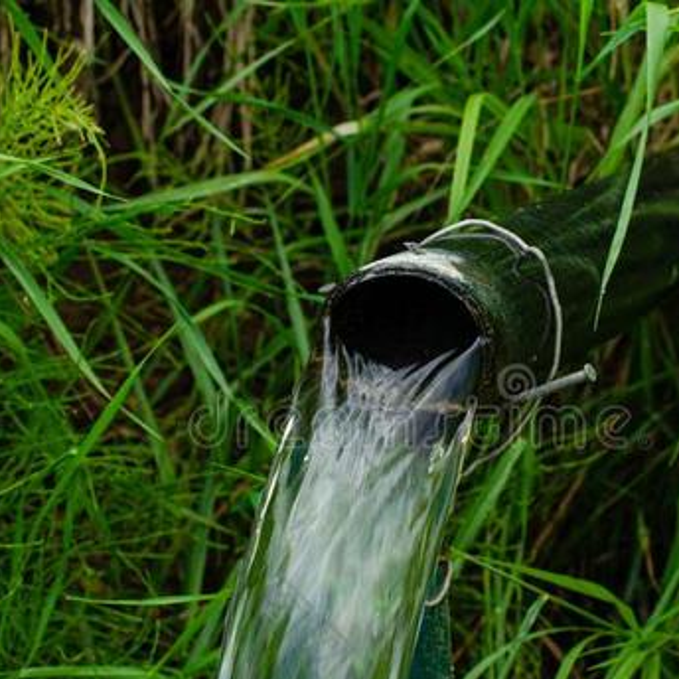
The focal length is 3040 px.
the spot at pixel (291, 622) or the spot at pixel (241, 462) farther away:
The spot at pixel (241, 462)
the dark pipe opening distance from lens:
7 ft
nearer to lens (the metal pipe / the spot at pixel (127, 508)):
The metal pipe
the spot at pixel (152, 16) depth:
9 ft
range the metal pipe at pixel (526, 283) to the spot at pixel (127, 508):
2 ft
true distance the spot at pixel (152, 16) to the spot at pixel (291, 622):
3 ft
